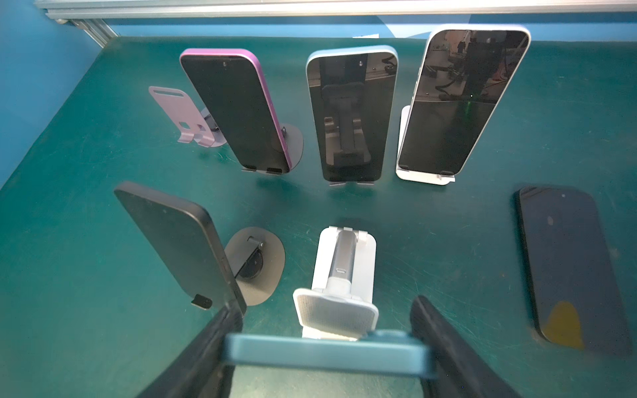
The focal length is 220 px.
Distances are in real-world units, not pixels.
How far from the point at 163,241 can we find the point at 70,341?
9.97 inches

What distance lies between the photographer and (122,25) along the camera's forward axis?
491 mm

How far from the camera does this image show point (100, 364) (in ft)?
0.842

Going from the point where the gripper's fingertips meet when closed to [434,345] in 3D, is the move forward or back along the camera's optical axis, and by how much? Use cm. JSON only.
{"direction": "back", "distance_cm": 2.3}

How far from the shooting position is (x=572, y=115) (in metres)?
0.293

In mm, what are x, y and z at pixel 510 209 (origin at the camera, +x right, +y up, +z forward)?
(221, -29, 260)

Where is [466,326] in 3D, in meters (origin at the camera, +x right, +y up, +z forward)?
(0.146, -0.135, 0.225)

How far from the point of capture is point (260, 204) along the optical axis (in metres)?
0.306

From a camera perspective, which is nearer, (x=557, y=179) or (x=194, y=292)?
(x=194, y=292)

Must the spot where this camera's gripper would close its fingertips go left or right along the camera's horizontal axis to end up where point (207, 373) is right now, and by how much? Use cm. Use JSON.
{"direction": "left", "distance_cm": 3.4}

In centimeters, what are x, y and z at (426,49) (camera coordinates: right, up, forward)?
(8.6, 10.1, 18.2)

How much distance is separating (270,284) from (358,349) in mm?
225

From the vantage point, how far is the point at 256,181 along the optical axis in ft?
1.053

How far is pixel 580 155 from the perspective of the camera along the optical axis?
0.893 feet

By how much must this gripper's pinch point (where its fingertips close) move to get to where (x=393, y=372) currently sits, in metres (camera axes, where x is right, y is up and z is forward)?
(0.021, 0.001, -0.033)

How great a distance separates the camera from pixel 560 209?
0.247m

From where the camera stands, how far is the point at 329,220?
11.23 inches

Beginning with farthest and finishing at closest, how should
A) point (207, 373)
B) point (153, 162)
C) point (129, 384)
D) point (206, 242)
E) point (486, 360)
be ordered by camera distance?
point (153, 162), point (129, 384), point (486, 360), point (206, 242), point (207, 373)

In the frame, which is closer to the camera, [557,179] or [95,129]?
[557,179]

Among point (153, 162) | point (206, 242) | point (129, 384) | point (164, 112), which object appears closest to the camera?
point (206, 242)

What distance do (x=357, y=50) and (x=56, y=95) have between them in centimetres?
61.7

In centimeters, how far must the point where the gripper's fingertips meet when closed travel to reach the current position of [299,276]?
18.1

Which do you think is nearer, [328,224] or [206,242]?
[206,242]

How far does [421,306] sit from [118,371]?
349mm

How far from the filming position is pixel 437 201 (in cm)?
27.5

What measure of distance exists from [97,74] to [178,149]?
309 mm

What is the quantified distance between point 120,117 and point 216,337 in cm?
49.7
